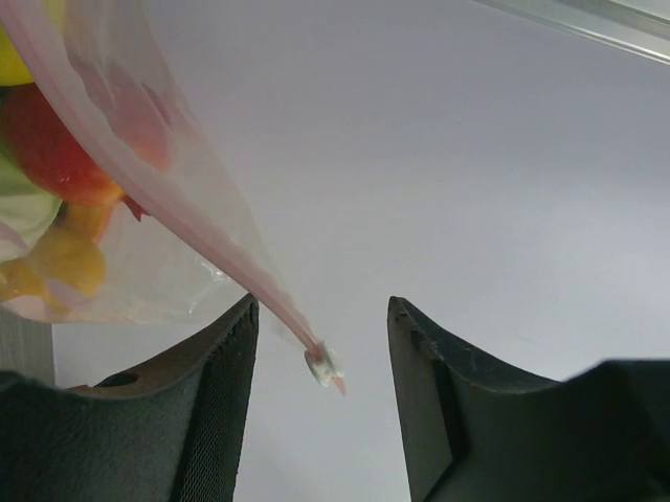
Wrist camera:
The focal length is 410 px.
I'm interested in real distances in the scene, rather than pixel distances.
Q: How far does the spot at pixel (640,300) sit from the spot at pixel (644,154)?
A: Best guess: 139 mm.
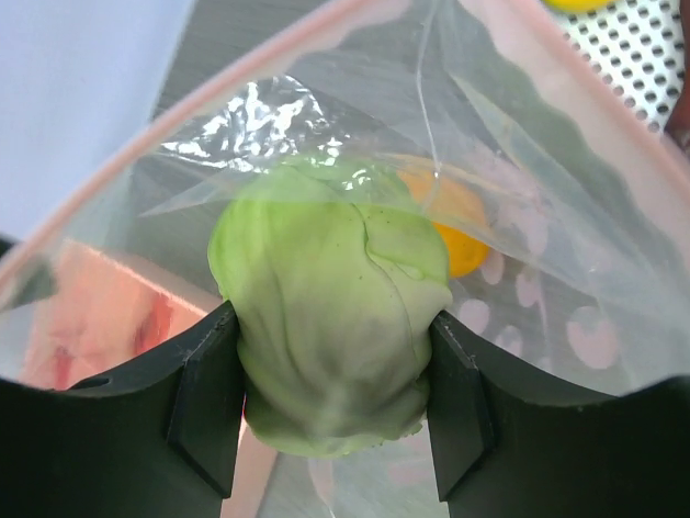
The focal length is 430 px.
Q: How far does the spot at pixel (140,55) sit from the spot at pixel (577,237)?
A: Best guess: 579 mm.
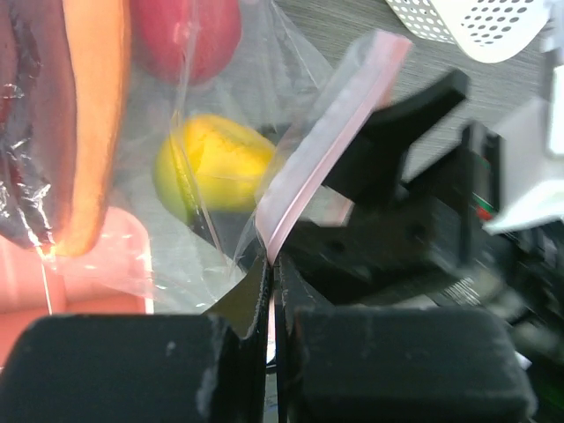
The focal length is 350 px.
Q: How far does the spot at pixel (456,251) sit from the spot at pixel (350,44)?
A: Best guess: 285 mm.
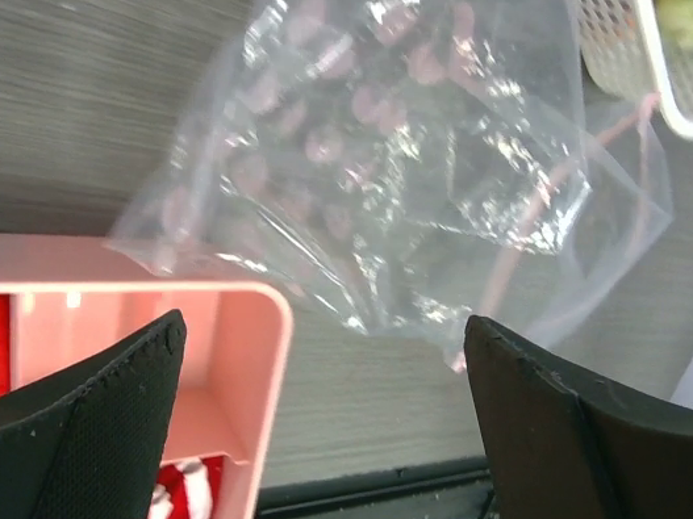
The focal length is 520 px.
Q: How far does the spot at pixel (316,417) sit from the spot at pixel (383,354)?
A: Best guess: 76 mm.
